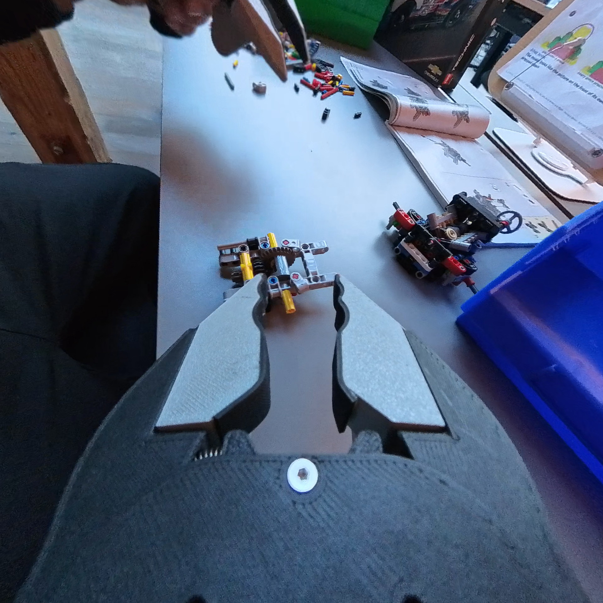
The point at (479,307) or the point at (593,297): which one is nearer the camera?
the point at (479,307)
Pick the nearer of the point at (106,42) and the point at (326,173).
the point at (326,173)
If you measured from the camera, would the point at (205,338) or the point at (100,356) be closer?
the point at (205,338)
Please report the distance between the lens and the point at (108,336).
around 235 mm
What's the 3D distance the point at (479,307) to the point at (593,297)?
around 244 mm
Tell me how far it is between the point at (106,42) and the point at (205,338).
around 2789 mm
